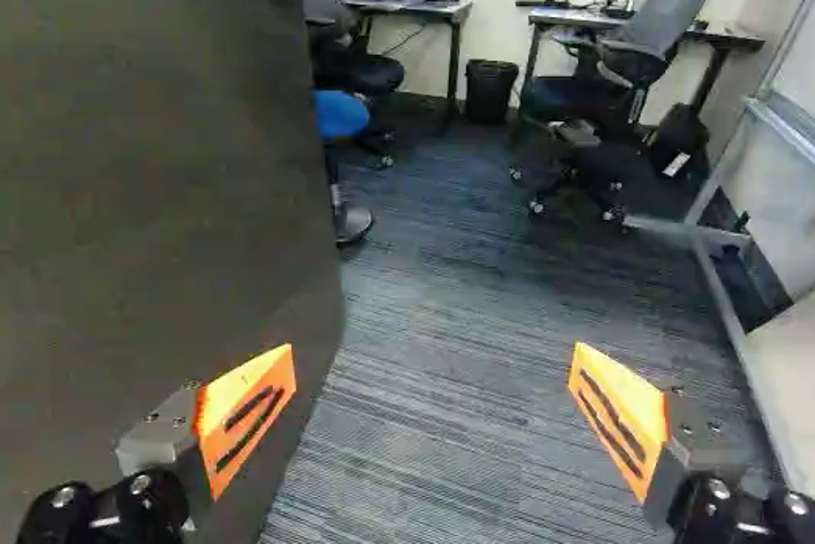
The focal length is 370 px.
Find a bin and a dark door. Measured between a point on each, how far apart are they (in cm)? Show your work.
Bin: pixel (491, 89), depth ≈ 267.2 cm
Dark door: pixel (98, 223), depth ≈ 36.9 cm
Difference across the image ≈ 149.4 cm
Depth difference = 267.2 − 36.9 = 230.3 cm
Straight-line distance = √(difference across the image² + depth difference²) = √(149.4² + 230.3²) = 274.5 cm
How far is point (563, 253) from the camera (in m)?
1.666
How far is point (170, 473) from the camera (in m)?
0.108
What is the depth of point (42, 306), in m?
0.329
